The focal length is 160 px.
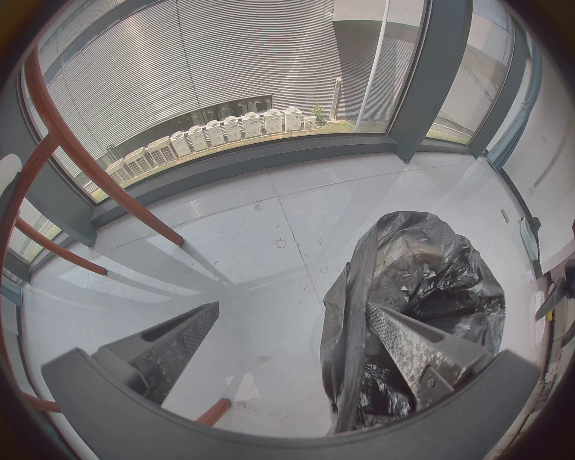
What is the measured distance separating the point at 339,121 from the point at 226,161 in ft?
1.545

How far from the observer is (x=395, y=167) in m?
0.574

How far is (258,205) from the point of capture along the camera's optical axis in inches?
17.89

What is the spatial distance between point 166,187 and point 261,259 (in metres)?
0.416

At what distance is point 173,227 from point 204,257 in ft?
0.516

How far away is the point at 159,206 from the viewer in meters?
0.448

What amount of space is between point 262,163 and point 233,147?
12.9cm

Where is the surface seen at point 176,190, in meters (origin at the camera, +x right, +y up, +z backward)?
(-0.386, 0.139, -0.463)

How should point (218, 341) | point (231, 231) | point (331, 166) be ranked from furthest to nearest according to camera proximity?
point (331, 166), point (231, 231), point (218, 341)

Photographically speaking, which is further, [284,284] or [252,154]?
[252,154]

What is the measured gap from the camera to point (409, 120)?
1.586 feet

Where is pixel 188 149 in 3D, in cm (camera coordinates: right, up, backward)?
(-34.5, 28.3, -45.1)

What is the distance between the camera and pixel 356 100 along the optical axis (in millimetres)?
473

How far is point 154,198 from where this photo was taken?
0.445 metres

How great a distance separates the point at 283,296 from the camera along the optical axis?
337 mm

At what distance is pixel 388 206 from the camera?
46.7cm

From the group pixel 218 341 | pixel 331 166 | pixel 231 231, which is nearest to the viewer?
pixel 218 341

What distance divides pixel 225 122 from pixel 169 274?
493 millimetres

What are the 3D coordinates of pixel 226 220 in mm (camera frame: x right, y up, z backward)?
(-173, 26, -427)

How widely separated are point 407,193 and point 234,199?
631 mm

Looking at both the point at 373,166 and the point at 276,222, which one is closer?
the point at 276,222

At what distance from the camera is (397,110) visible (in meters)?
0.502

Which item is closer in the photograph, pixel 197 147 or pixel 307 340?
pixel 307 340
